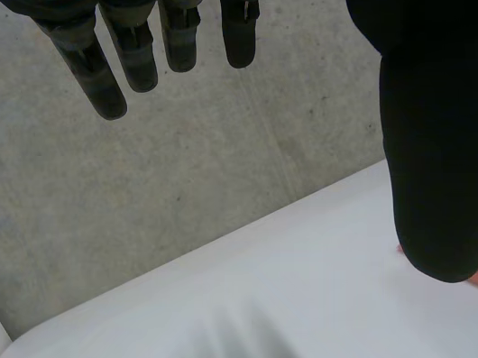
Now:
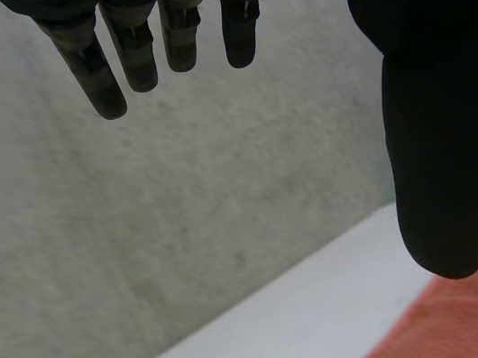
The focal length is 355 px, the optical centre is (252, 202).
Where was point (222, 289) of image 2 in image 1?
[351, 154]
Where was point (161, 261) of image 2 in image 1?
[303, 122]
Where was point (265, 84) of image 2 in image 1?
out of view
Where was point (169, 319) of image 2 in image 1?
[306, 172]
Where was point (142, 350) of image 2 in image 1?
[284, 193]
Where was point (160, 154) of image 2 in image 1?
[307, 23]
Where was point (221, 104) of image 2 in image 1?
out of view
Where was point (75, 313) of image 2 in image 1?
[236, 157]
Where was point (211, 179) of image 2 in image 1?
[351, 50]
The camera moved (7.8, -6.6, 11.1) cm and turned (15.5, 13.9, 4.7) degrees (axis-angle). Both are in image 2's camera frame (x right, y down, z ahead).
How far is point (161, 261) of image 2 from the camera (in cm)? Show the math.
Match in image 1: (303, 122)
Lens distortion: small
With the camera's turn undone = (303, 122) rotated by (-15.5, -13.9, -4.7) degrees = (213, 220)
Shift in x = 213 − 161 = 52 px
Pixels from centre = 213 − 252 = -39 px
Depth = (focal length × move right − pixels from centre × move ahead) / shift = (355 × 7.8 − (-39) × 11.1) / 52 = (2769 − (-432.9)) / 52 = 3201.9 / 52 = 61.6 cm
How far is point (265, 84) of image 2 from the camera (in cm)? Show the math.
Match in image 1: out of view, so can't triangulate
Depth ≈ 79.2 cm
